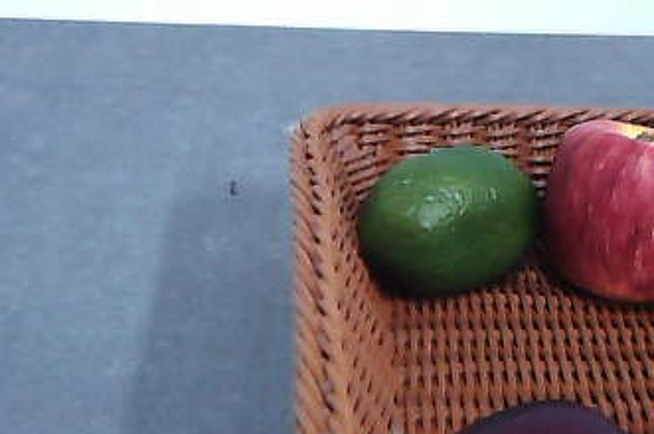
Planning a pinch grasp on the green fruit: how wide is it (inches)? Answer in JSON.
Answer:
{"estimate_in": 2.8}
